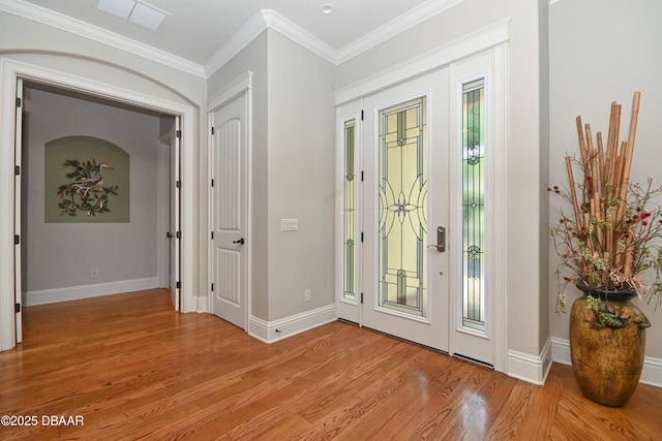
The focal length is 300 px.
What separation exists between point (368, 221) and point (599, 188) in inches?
71.0

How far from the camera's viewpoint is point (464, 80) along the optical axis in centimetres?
243

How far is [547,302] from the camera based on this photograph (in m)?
2.42

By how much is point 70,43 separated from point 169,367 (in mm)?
3150

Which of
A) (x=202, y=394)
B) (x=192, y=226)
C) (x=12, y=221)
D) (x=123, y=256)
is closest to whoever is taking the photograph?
(x=202, y=394)

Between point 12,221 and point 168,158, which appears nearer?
point 12,221

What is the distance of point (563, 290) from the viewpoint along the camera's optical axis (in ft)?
7.86

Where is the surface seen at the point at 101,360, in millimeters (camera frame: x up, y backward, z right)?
(-1147, -2473, -1867)

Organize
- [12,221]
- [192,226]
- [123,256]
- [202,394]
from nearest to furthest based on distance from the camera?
[202,394], [12,221], [192,226], [123,256]

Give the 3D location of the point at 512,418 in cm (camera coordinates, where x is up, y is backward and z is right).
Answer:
(-113, -173, 104)

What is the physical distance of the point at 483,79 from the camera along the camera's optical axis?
7.71 feet

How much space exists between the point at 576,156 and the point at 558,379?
1654mm

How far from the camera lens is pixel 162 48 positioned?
336 cm

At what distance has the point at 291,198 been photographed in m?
3.02

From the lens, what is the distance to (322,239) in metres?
3.31

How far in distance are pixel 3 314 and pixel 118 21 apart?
2864mm

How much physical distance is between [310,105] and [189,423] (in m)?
2.85

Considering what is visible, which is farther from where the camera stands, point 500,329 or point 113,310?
point 113,310

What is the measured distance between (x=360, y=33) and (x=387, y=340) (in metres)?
3.02

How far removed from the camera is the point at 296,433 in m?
1.64

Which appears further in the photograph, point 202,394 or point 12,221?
point 12,221

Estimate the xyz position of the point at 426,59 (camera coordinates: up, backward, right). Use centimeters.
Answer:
(140, -263, 83)

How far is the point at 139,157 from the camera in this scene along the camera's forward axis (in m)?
5.11
